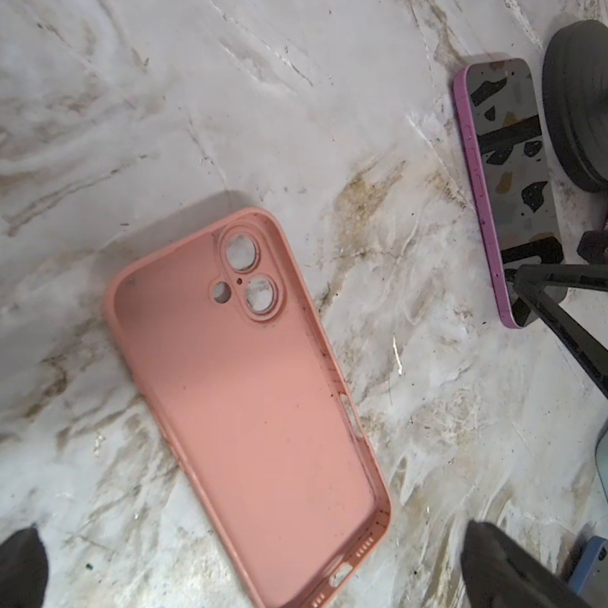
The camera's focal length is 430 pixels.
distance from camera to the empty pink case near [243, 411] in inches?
That's 6.8 inches.
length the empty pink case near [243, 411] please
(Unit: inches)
Around 6.2 inches long.
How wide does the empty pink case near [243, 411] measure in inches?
Best guess: 3.1 inches.
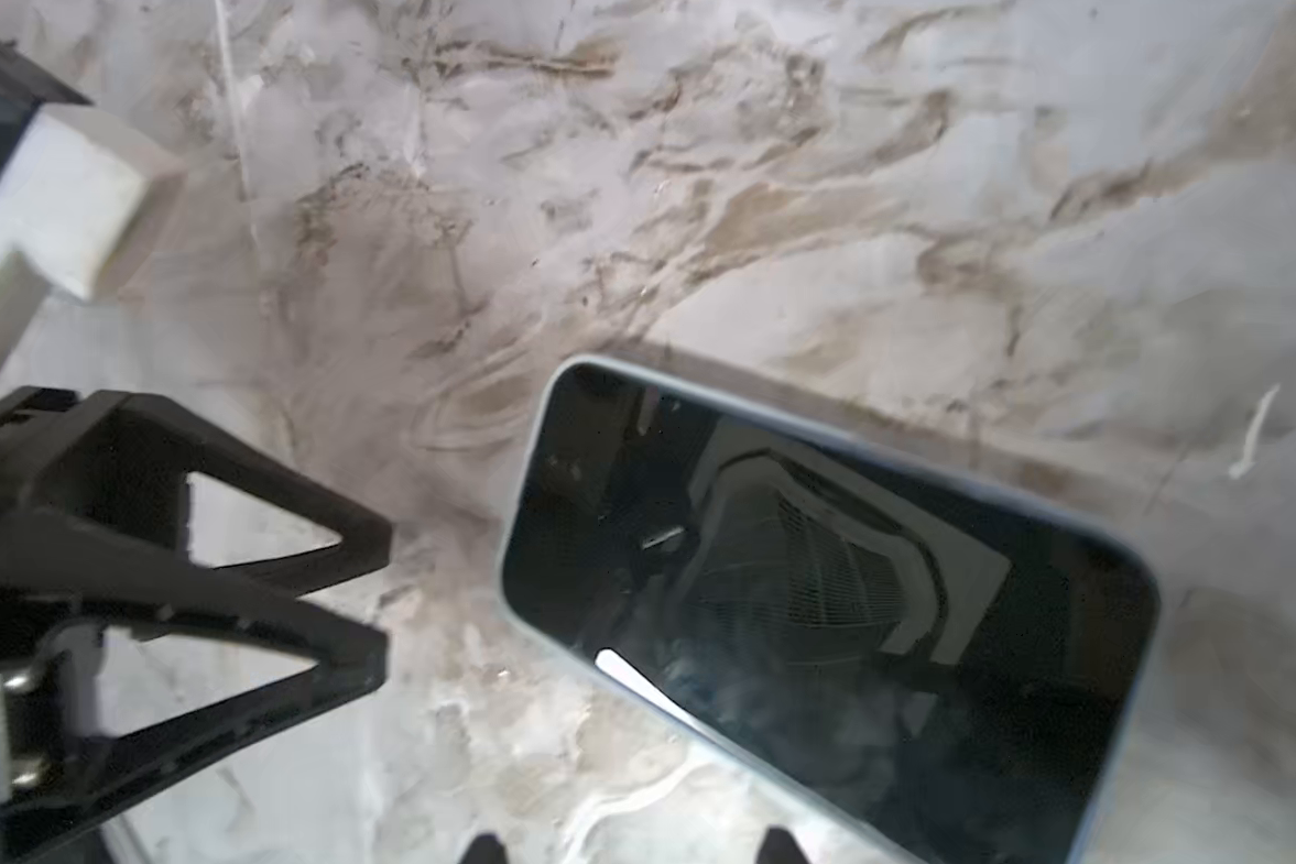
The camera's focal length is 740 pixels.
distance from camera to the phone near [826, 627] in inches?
That's 6.5 inches.
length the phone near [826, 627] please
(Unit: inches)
Around 5.7 inches long.
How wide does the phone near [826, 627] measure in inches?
Best guess: 2.9 inches.
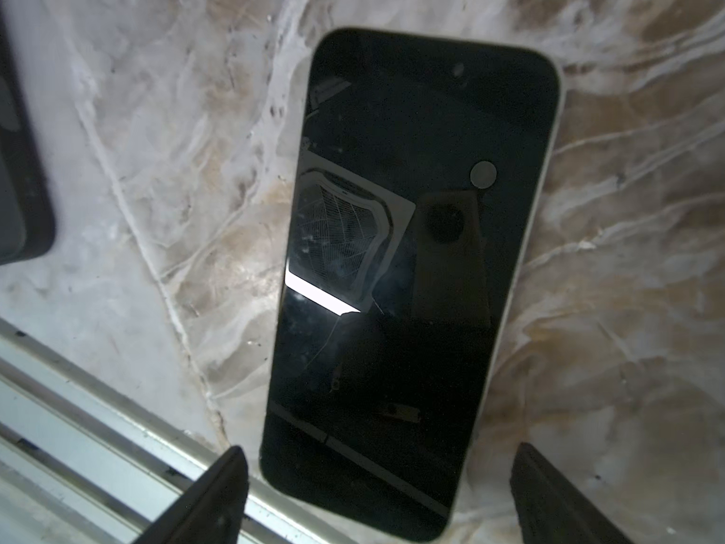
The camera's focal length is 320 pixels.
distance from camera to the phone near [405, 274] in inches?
That's 3.9 inches.
